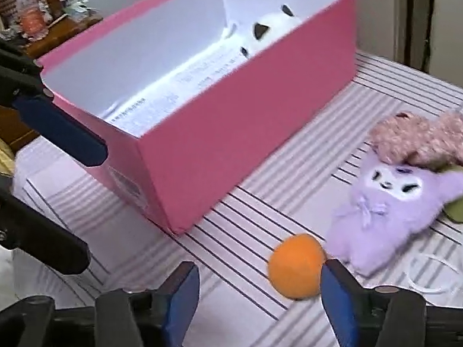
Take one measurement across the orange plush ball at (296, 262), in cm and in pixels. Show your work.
True size ≈ 4.4 cm
Edge pixels: (288, 298), (303, 233)
Size in the image = √((303 − 288)² + (298 − 233)²) = 67 px
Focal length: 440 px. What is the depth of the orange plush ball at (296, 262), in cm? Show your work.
Depth = focal length × true size / size in the image = 440 × 4.4 / 67 = 28.9 cm
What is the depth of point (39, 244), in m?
0.151
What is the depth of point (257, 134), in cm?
37.3
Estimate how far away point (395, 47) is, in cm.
134.0
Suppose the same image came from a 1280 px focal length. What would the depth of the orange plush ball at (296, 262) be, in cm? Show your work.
Depth = focal length × true size / size in the image = 1280 × 4.4 / 67 = 84.1 cm
